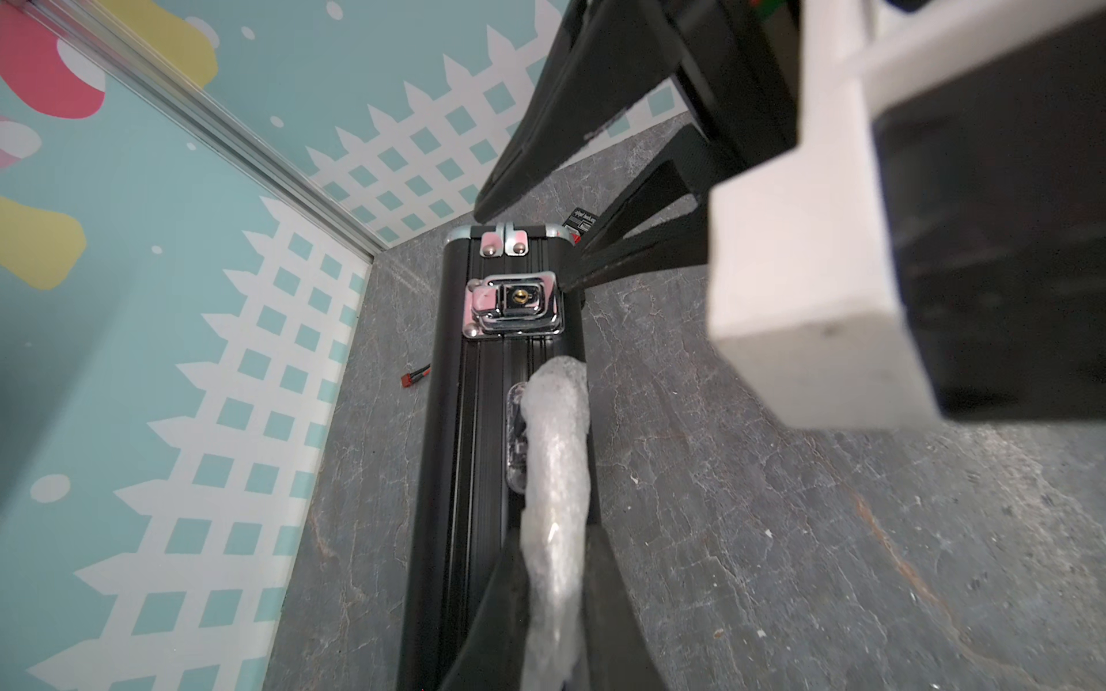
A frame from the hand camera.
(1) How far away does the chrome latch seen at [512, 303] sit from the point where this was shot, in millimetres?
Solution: 153 mm
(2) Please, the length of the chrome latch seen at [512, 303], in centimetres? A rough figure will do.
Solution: 4 cm
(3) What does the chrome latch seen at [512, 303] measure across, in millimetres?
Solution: 25 mm
